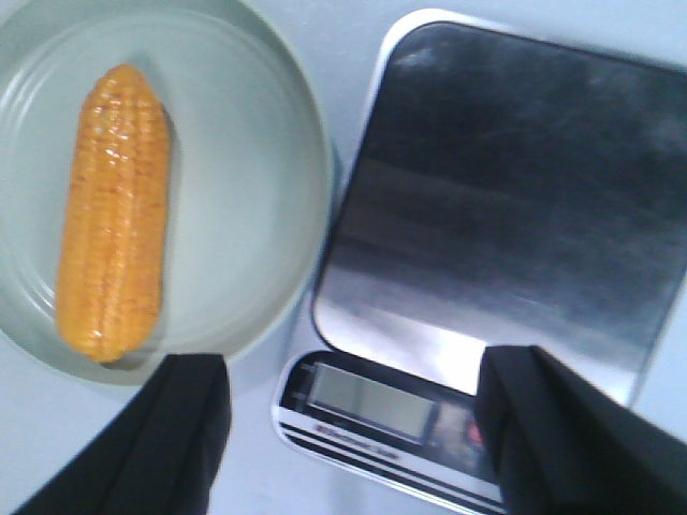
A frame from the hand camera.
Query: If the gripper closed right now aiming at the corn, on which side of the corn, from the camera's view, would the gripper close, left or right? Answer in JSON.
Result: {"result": "right"}
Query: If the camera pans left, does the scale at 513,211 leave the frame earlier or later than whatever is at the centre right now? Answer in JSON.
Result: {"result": "earlier"}
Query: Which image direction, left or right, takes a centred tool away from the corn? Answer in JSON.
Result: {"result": "right"}
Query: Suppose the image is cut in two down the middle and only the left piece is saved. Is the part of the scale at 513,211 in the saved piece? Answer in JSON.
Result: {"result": "no"}
